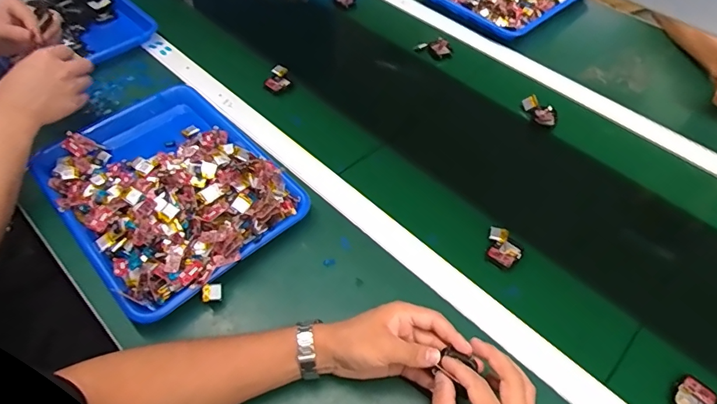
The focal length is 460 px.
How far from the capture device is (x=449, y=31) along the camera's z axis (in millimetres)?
880

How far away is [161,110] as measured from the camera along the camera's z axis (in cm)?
70.4

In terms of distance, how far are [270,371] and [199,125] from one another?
0.444 meters

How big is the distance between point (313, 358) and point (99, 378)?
190 mm

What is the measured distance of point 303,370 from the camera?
0.447 m

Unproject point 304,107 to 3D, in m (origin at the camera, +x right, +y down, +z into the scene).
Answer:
(-0.085, -0.149, 0.718)

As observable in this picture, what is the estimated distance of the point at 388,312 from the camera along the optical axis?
1.485 feet

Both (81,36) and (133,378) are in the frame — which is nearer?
(133,378)

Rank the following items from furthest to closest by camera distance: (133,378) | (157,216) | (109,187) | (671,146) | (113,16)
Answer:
1. (113,16)
2. (671,146)
3. (109,187)
4. (157,216)
5. (133,378)

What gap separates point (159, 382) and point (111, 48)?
0.597 m

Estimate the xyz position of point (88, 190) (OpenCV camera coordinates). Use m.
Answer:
(-0.355, -0.015, 0.600)

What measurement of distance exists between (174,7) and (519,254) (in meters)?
1.202

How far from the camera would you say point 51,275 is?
739 mm

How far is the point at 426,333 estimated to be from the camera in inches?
17.69

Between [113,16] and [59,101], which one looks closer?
[59,101]

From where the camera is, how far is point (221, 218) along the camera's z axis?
549 mm

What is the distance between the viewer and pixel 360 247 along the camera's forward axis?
1.883 ft

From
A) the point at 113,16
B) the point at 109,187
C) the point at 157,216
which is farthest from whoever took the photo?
the point at 113,16

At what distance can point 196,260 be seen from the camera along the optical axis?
0.520 meters

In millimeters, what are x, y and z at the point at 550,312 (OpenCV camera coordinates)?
(224, 129, 533)

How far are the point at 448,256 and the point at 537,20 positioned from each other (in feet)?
1.714

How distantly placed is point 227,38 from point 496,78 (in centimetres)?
93.1

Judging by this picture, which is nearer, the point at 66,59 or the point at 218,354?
the point at 218,354
